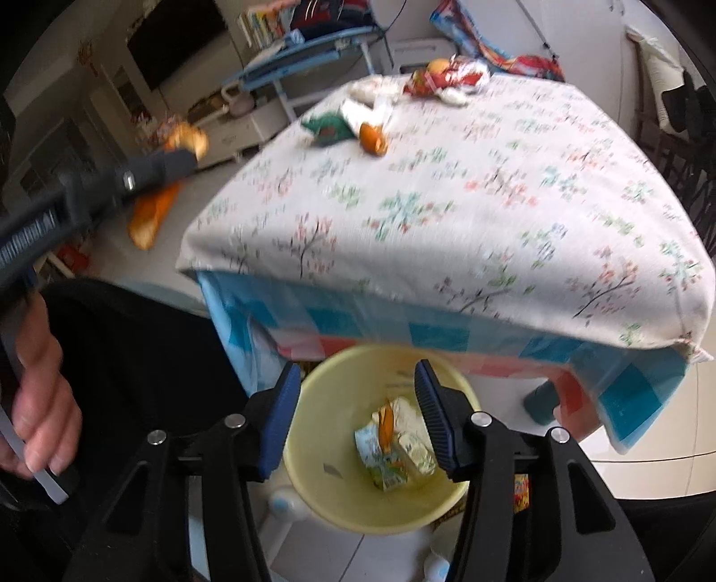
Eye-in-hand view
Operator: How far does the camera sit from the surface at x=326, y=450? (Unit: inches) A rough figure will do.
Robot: The camera is 14 in from the surface at x=326, y=450.
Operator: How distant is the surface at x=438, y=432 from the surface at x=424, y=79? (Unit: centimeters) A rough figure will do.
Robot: Straight line: 40 cm.
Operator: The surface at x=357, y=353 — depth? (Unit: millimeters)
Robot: Around 316 mm.
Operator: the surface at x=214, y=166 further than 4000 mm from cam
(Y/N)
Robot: N.
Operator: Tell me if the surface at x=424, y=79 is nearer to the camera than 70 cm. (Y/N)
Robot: Y.
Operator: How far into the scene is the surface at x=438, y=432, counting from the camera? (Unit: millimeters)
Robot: The depth is 77 mm.
